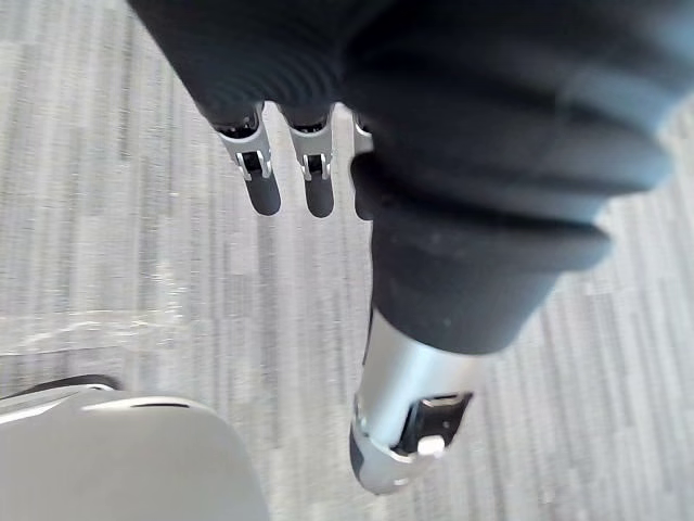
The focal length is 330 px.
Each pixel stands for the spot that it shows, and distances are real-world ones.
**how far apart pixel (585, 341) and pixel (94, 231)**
Pixel (585, 341) and pixel (94, 231) are 127.2 cm apart.

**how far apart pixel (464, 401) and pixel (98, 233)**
Pixel (464, 401) and pixel (98, 233) are 58.6 cm apart.

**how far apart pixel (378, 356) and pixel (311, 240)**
Pixel (378, 356) and pixel (311, 240) are 58.1 cm apart.

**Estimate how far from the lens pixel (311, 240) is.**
In camera coordinates, pixel (311, 240) has a depth of 64.4 cm.

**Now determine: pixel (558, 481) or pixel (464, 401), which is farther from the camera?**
Between pixel (558, 481) and pixel (464, 401), the greater distance from the camera belongs to pixel (558, 481).

